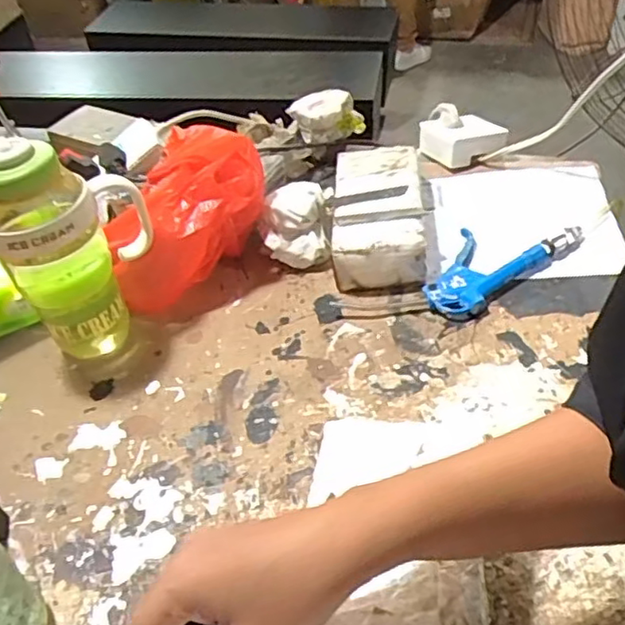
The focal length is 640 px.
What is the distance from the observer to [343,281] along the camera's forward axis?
0.680 m

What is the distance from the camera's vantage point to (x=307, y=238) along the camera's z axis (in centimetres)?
70.6

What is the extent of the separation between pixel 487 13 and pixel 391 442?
2.293m

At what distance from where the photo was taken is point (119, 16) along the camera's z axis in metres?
2.277

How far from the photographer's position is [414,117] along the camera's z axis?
83.97 inches

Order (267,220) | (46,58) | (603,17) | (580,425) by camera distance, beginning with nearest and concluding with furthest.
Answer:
(580,425)
(267,220)
(46,58)
(603,17)

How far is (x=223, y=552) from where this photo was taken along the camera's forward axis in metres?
0.299

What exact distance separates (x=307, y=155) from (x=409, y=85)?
62.61 inches

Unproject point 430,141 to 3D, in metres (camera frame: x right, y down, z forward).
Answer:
(0.154, -0.223, 0.828)

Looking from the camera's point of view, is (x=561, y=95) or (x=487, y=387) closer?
(x=487, y=387)

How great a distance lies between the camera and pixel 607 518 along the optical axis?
33.1 cm

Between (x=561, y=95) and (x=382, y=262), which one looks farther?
(x=561, y=95)

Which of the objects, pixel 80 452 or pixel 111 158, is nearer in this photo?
pixel 80 452

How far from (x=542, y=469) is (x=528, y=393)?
24.5 centimetres

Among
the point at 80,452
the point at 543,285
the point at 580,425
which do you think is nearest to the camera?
the point at 580,425

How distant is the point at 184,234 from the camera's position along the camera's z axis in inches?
26.00

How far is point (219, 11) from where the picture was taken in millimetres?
1950

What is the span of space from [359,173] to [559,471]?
0.482 meters

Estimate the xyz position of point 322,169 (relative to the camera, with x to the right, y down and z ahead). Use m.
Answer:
(0.013, -0.189, 0.841)

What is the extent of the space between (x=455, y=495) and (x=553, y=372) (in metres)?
0.293

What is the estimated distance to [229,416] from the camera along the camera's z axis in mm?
594

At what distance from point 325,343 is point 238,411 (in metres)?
0.113

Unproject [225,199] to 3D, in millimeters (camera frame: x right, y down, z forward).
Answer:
(-91, -119, 665)
